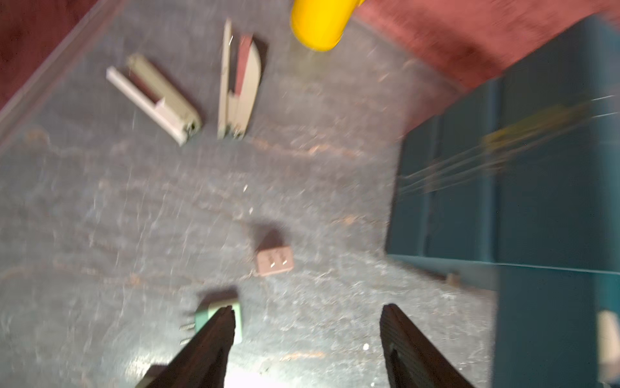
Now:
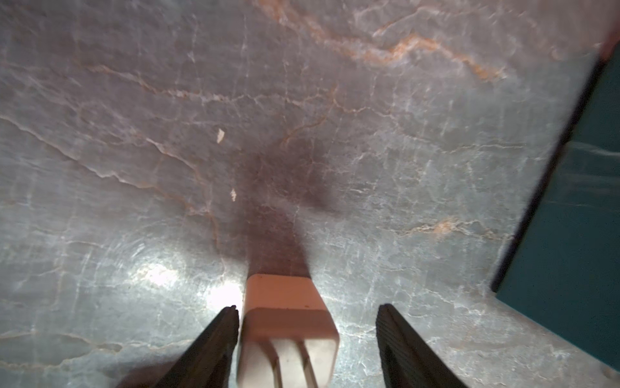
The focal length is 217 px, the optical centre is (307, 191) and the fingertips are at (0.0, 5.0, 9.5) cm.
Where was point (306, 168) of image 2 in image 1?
[280, 198]
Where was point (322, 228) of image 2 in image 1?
[289, 223]
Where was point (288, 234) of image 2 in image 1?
[274, 227]
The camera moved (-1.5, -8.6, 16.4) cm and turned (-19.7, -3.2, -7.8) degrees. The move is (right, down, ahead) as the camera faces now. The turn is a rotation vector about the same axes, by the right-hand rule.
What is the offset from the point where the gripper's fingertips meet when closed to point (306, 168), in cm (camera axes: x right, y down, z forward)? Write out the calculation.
In image 1: (280, 198)
Lens distortion: small, but non-square pixels can throw off triangulation
Estimated depth: about 12.4 cm
Right of the camera = (x - centre x) * depth / focal length = (306 - 307) * 12.4 / 217 = -0.1 cm
Down from the camera = (y - centre y) * depth / focal length = (168 - 191) * 12.4 / 217 = -1.3 cm
Offset = (right, down, depth) - fingertips = (-0.1, -1.3, 12.4) - (0.0, 5.0, 9.5) = (-0.1, -6.3, 2.9) cm
Would closing now pinch that exact spot? no
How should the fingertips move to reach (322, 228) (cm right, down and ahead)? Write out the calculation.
In image 1: (289, 223)
Lens distortion: small
Corrected for the turn = (289, 223) rotated by (19.7, 3.2, 7.8) degrees = (302, 146)
Parallax in y = 146 - 228 = -82 px
Pixels from centre = 146 - 191 = -45 px
Depth = (focal length * move down - pixels from centre * move ahead) / parallax = (217 * (-8.6) - (-45) * 16.4) / (-82) = (-1866.2 - (-738)) / (-82) = -1128.2 / (-82) = 13.8 cm
Right of the camera: about 0.9 cm
Down from the camera: about 2.1 cm
Offset = (right, down, depth) - fingertips = (0.9, 2.1, 13.8) - (0.0, 5.0, 9.5) = (0.9, -2.9, 4.3) cm
Would closing now pinch that exact spot? no
